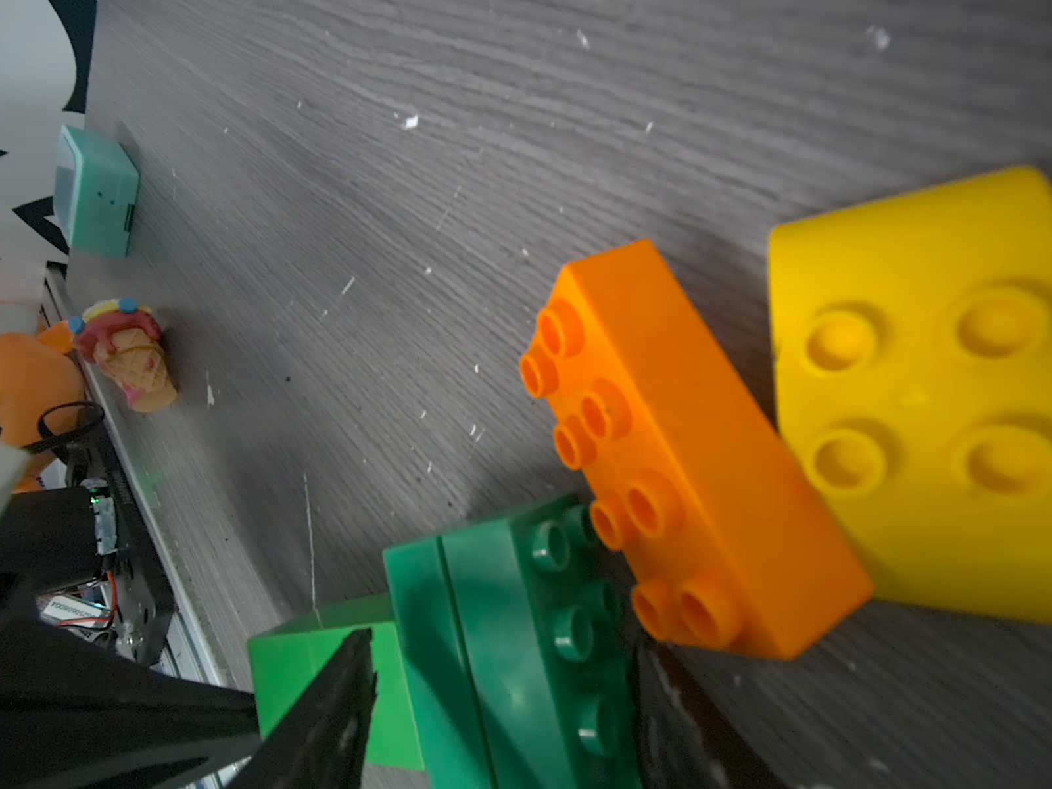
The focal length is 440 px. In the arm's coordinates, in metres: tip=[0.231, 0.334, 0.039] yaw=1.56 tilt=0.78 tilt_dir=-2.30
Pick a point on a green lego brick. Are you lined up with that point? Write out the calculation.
Green lego brick: at (440, 686)
Going straight down, the gripper lands at: (510, 650)
Gap right in the picture ≈ -0.015 m
Gap up in the picture ≈ -0.009 m
Picture right, in the arm's axes = (cos(yaw), sin(yaw)) = (cos(1.56), sin(1.56)) = (0.011, 1.000)
Picture up, in the arm's axes = (-sin(yaw), cos(yaw)) = (-1.000, 0.011)
Move = gap right × picture right + gap up × picture up = -0.015 × (0.011, 1.000) + (-0.009) × (-1.000, 0.011) = (0.009, -0.015) m
Goal = tip + move = (0.231, 0.334) + (0.009, -0.015) = (0.240, 0.319) m
Distance to move = √(0.009² + (-0.015)²) = 0.017 m
Lined up (within 0.02 m)? 0.017 < 0.02, so yes
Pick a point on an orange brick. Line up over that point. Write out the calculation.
Orange brick: at (717, 519)
Going straight down, the gripper lands at: (510, 650)
Gap right in the picture ≈ 0.043 m
Gap up in the picture ≈ 0.033 m
Picture right, in the arm's axes = (cos(yaw), sin(yaw)) = (cos(1.56), sin(1.56)) = (0.011, 1.000)
Picture up, in the arm's axes = (-sin(yaw), cos(yaw)) = (-1.000, 0.011)
Move = gap right × picture right + gap up × picture up = 0.043 × (0.011, 1.000) + 0.033 × (-1.000, 0.011) = (-0.033, 0.043) m
Goal = tip + move = (0.231, 0.334) + (-0.033, 0.043) = (0.198, 0.377) m
Distance to move = √((-0.033)² + 0.043²) = 0.054 m
Lined up before moving (within 0.02 m)? 0.054 ≥ 0.02, so no
